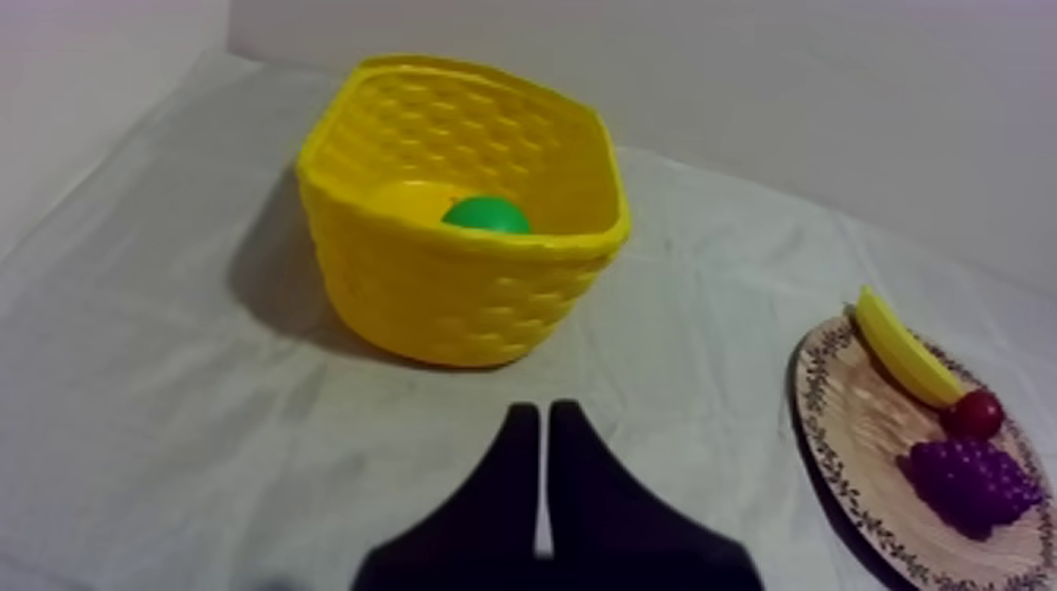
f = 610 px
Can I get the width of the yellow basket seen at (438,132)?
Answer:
17.3 cm
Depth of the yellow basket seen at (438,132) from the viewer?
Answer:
49.1 cm
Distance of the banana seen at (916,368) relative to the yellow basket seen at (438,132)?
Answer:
46.8 cm
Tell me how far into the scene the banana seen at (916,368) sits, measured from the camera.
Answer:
46.2 cm
